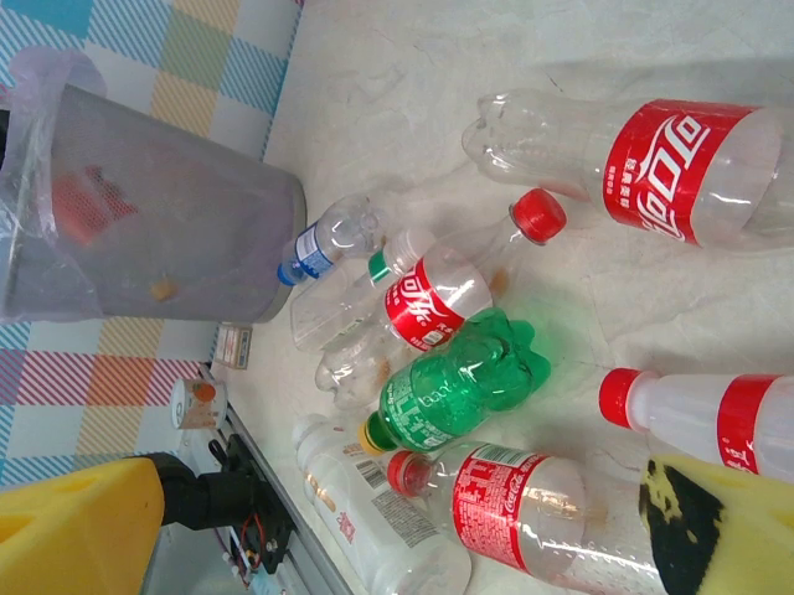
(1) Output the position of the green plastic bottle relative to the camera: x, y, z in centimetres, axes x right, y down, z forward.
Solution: [5.3, 4.2, 27.8]
